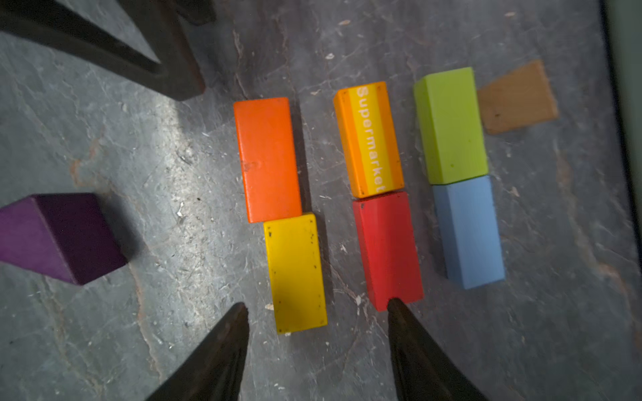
Tool tip moves 2 cm along its heading. Still short of the blue block @ <468, 233> afterwards? -> Yes
How far would the fingers have to move in a straight line to touch the green block @ <450, 125>? -> Around 12.3 cm
What is the current distance between the fingertips and the orange block @ <267, 159>? -> Around 7.6 cm
In camera terms, does the TCP go up or down to point at the purple prism? -> Up
I need to point straight at the red block @ <387, 250>. How much left/right, how much up/down? -> Right by 4.0 cm, up by 0.4 cm
